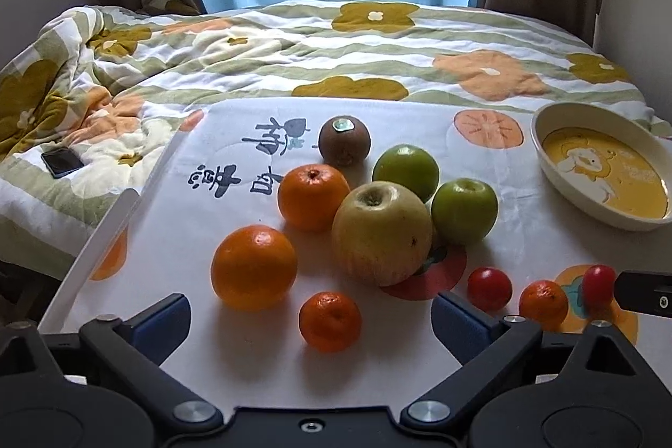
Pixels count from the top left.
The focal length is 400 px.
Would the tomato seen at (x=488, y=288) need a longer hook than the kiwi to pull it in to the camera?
no
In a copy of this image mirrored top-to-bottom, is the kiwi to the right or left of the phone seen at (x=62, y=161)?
right
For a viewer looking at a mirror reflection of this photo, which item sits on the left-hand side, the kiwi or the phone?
the kiwi
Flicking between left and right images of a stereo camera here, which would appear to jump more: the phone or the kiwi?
the kiwi
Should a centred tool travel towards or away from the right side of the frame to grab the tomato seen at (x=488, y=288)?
towards
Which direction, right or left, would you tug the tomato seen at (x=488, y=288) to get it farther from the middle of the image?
right
